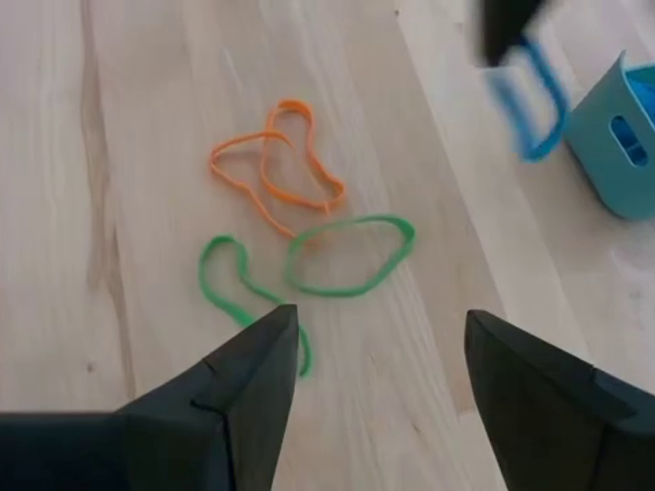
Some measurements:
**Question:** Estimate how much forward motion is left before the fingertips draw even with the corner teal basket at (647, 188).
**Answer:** 160 mm more.

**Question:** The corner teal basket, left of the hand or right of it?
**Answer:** I'm going with right.

